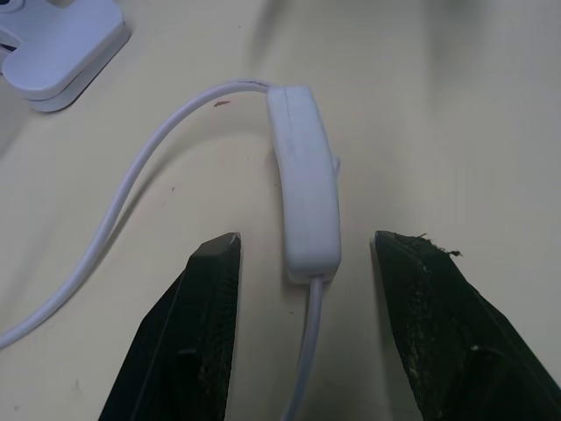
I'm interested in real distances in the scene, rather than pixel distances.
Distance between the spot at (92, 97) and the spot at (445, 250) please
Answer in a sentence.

That's roughly 171 mm.

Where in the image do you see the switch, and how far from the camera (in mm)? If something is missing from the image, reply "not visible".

(303, 185), 88 mm

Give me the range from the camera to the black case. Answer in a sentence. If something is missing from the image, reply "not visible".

not visible

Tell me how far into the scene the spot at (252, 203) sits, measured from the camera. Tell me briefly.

Roughly 121 mm.

